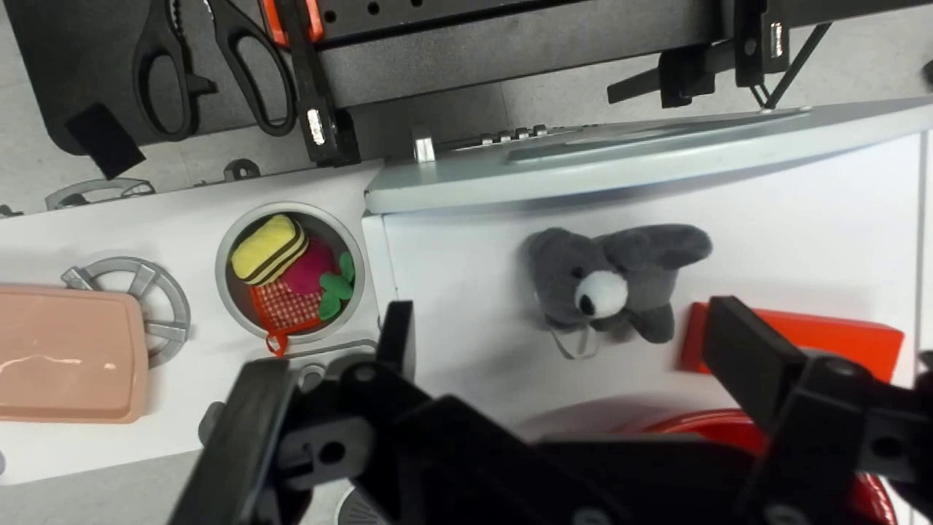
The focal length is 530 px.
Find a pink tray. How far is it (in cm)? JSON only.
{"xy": [70, 354], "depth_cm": 56.2}
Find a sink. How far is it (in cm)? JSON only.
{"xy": [228, 271], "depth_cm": 58.6}
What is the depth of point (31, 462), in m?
0.600
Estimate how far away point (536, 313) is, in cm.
23.4
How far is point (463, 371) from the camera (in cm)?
23.7
